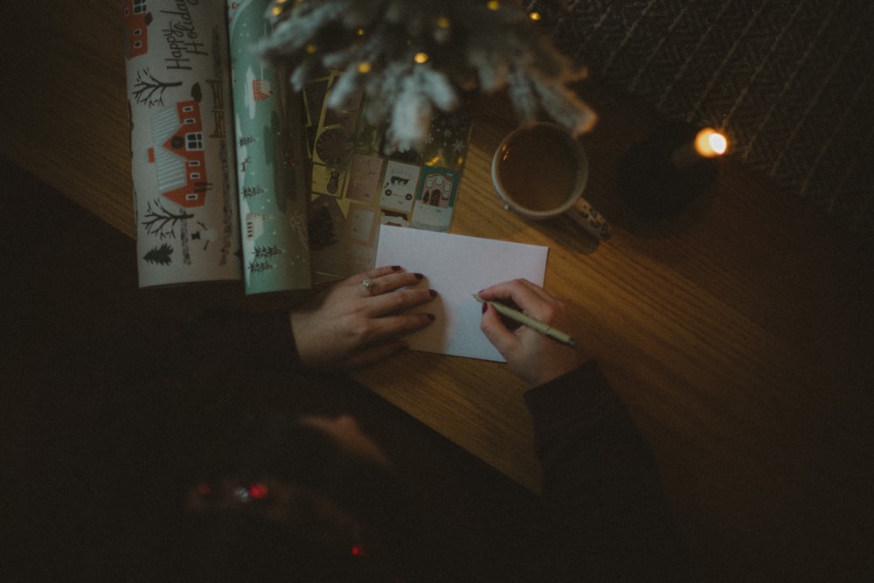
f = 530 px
How far is the ceramic mug at pixel (545, 176) from the pen at pixel (529, 322)?
Answer: 14.5 centimeters.
Along the viewing direction, how far away is the pen at pixel (529, 322)?
Answer: 50.6 centimeters.
Compute the depth of the white card in camera coordinates.
Answer: 55.4 centimeters.
